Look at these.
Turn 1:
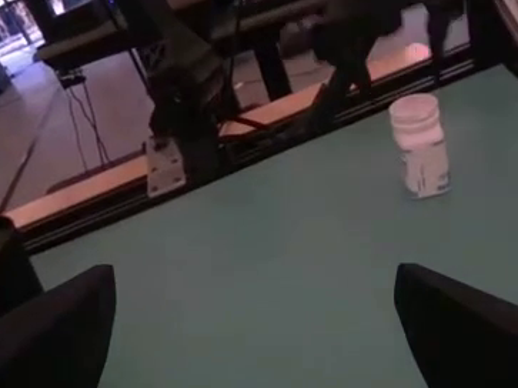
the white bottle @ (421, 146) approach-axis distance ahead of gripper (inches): 11
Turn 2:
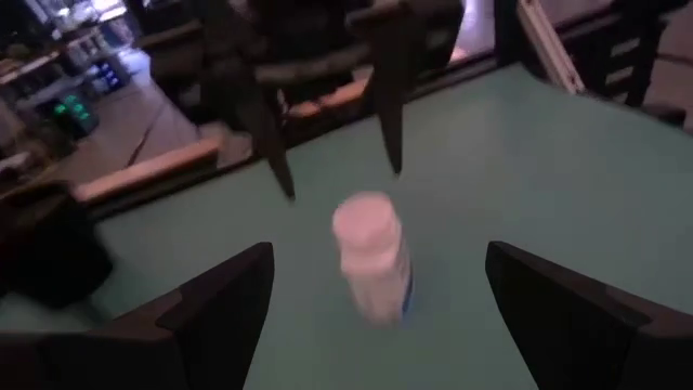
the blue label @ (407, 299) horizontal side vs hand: right
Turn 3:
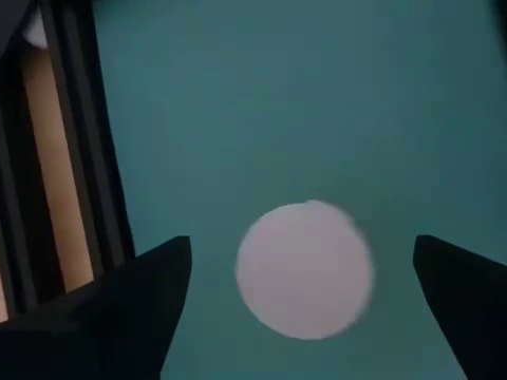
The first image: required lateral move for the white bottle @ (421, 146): right
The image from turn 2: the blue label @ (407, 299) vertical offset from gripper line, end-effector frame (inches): down: 4
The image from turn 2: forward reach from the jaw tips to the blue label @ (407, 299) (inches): 4
